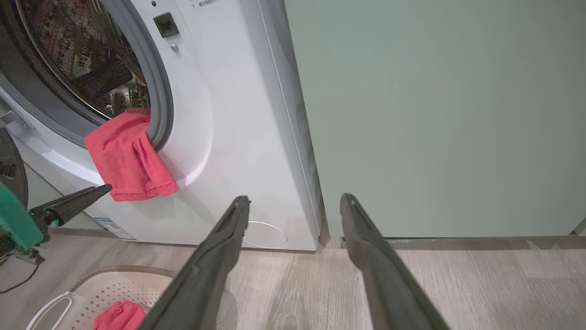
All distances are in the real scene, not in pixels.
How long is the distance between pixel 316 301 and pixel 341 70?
423mm

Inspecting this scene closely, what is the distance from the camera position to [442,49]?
204 mm

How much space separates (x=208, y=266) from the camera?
67mm

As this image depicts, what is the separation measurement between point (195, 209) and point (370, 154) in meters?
0.358

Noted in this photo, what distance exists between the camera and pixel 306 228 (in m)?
0.438

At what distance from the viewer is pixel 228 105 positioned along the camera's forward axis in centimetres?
27.4

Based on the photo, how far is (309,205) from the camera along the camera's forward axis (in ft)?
1.344

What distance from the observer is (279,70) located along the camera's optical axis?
24.9 cm

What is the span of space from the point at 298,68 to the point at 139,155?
316mm

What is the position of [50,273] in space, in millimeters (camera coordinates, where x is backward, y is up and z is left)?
(-663, -340, 766)

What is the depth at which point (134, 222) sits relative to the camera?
553 mm

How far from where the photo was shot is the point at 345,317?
0.408 metres

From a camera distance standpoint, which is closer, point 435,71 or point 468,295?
point 435,71

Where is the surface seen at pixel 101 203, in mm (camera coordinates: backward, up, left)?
(-515, -87, 451)

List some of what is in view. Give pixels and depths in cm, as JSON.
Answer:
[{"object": "drum", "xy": [91, 69], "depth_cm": 51.2}]

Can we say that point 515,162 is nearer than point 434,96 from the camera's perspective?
No

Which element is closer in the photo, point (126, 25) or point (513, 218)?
point (126, 25)

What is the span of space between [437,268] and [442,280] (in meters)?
0.024
